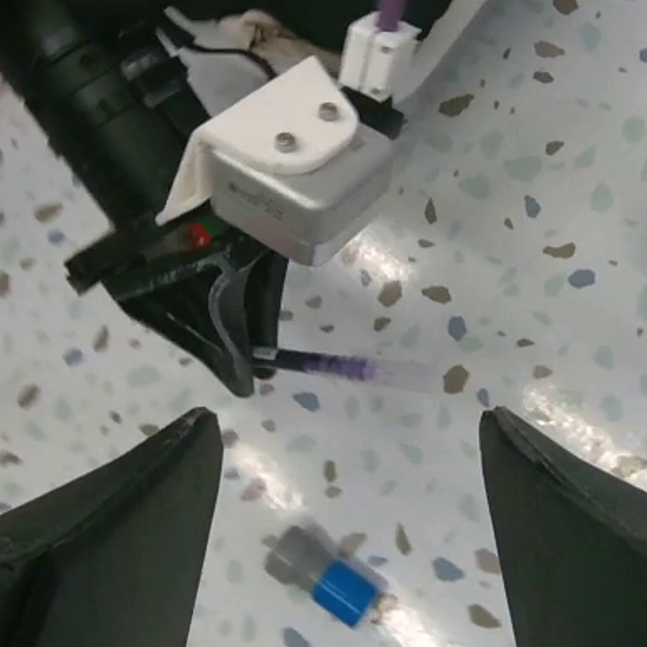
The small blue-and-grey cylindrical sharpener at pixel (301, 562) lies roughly 27.1 cm from the fingertips.
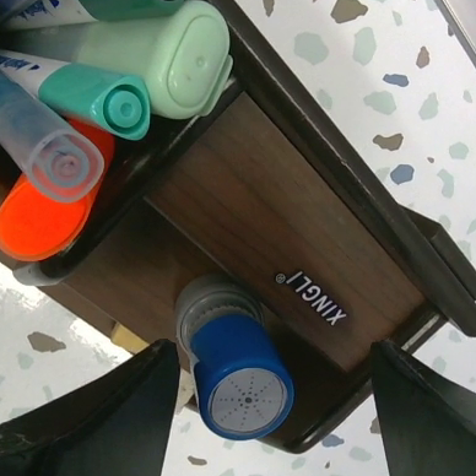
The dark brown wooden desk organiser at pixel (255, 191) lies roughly 4.7 cm from the fingertips.
